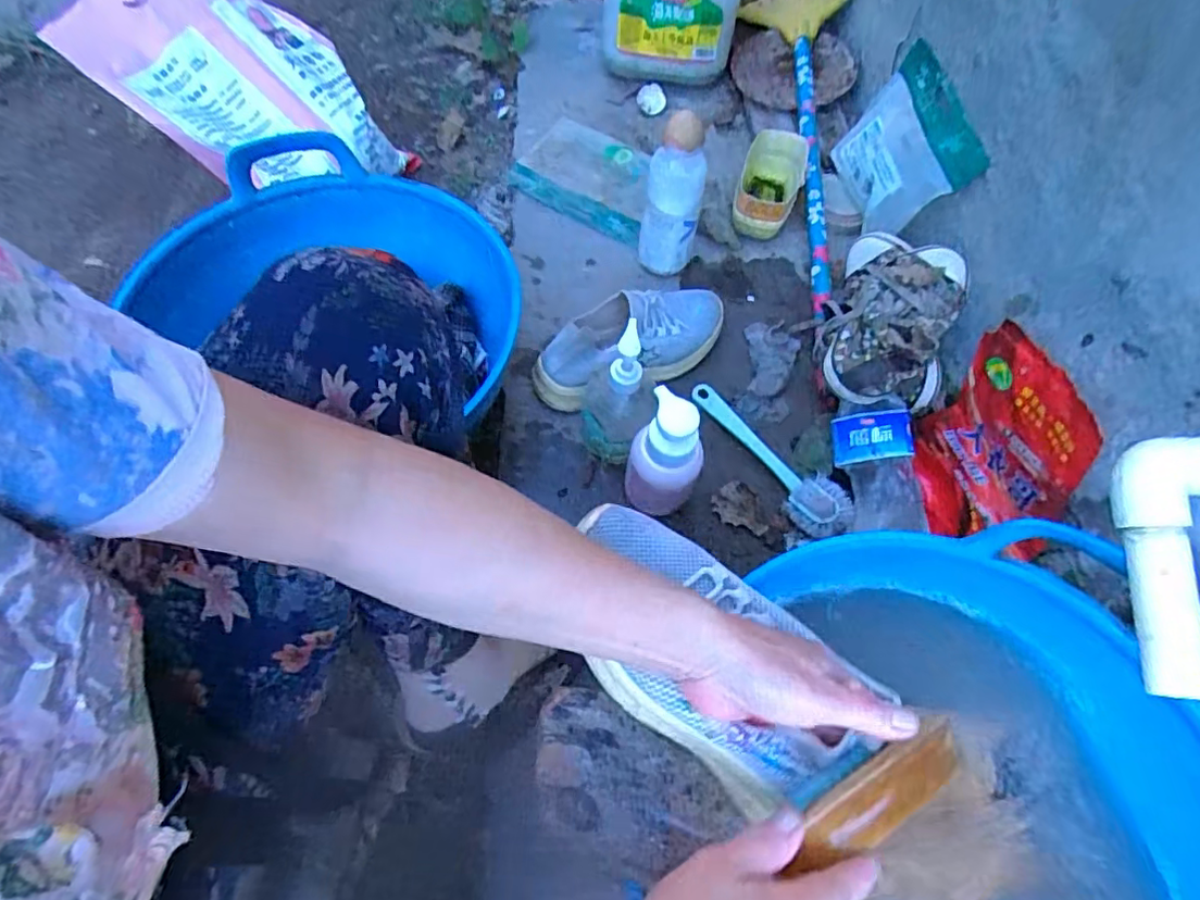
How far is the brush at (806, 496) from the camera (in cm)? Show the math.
Opposite edges: (697, 385), (844, 532)
Actual span across the view ≈ 22.0 cm
Span in the image = √((844 − 697)² + (532 − 385)²) = 208 px
Focal length ≈ 620 px
Distance from the camera = focal length × actual span ÷ span in the image = 620 × 22.0 ÷ 208 = 65.6 cm
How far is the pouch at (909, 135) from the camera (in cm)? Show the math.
Opposite edges: (841, 181), (960, 99)
Actual span across the view ≈ 18.1 cm
Span in the image = √((960 − 841)² + (181 − 99)²) = 145 px
Distance from the camera = focal length × actual span ÷ span in the image = 620 × 18.1 ÷ 145 = 77.4 cm
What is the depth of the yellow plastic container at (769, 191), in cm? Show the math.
Opposite edges: (787, 131), (753, 239)
Actual span across the view ≈ 15.2 cm
Span in the image = √((787 − 753)² + (239 − 131)²) = 113 px
Distance from the camera = focal length × actual span ÷ span in the image = 620 × 15.2 ÷ 113 = 83.4 cm
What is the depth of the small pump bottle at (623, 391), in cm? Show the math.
Opposite edges: (632, 318), (608, 464)
Actual span across the view ≈ 14.4 cm
Span in the image = √((632 − 608)² + (464 − 318)²) = 148 px
Distance from the camera = focal length × actual span ÷ span in the image = 620 × 14.4 ÷ 148 = 60.3 cm
